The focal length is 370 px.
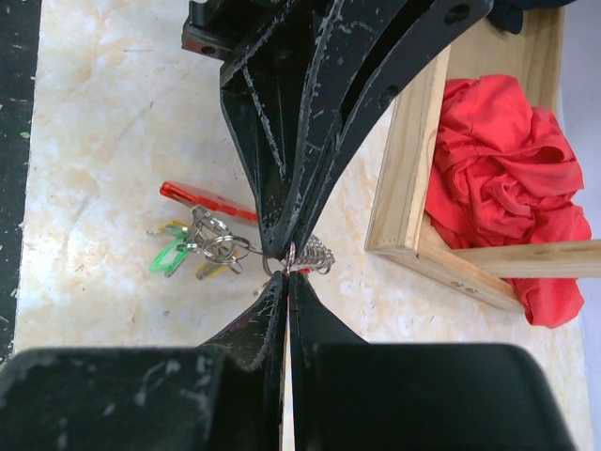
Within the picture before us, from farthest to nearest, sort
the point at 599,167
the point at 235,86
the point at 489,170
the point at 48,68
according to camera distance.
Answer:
the point at 599,167 > the point at 489,170 > the point at 48,68 > the point at 235,86

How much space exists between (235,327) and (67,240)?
195 mm

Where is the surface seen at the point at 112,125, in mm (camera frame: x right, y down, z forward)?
(-130, -71, 253)

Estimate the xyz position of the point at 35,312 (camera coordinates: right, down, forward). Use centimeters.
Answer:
(-15.9, 5.0, 21.8)

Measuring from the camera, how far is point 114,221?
0.246 meters

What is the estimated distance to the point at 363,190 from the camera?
1.199 ft

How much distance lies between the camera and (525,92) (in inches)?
21.02

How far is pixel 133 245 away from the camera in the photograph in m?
0.251

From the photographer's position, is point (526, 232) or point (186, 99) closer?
point (186, 99)

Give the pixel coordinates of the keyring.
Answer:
[225, 246]

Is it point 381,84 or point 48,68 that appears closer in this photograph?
point 381,84

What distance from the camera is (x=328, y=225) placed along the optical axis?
338mm

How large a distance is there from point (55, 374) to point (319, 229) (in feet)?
0.992

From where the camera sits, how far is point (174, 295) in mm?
260

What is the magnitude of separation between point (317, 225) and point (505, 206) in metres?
0.187

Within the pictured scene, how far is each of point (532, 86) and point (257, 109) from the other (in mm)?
545

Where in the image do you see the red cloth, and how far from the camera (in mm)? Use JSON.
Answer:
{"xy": [498, 178], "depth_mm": 365}

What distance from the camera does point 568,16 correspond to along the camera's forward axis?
0.590 meters

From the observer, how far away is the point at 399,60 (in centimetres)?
12.0
